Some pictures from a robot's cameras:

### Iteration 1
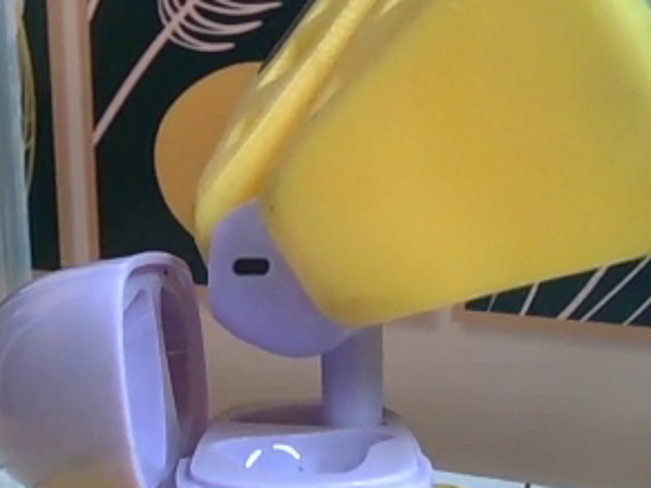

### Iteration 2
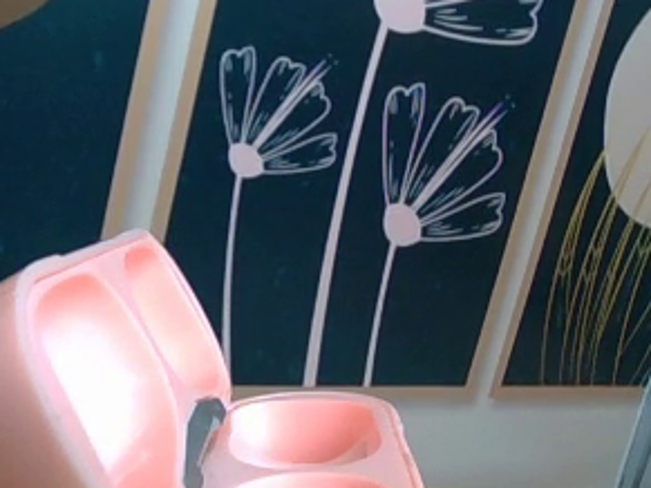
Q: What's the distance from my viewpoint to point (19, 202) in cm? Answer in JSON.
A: {"answer_cm": 52.6}
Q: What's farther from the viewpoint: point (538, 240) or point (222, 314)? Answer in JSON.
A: {"answer": "point (538, 240)"}
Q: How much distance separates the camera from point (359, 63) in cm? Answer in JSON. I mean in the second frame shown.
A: {"answer_cm": 62.2}
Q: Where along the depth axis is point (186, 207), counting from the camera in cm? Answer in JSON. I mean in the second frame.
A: {"answer_cm": 58.5}
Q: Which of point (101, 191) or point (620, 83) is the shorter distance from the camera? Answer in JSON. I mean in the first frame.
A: {"answer": "point (620, 83)"}
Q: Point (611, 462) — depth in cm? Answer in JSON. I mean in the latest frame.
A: {"answer_cm": 92.6}
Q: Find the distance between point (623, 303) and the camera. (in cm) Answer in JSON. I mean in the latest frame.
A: {"answer_cm": 85.8}
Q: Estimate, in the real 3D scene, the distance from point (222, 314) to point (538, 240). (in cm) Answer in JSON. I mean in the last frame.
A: {"answer_cm": 29.9}
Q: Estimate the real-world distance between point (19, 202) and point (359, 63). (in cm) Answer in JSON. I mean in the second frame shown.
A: {"answer_cm": 25.1}
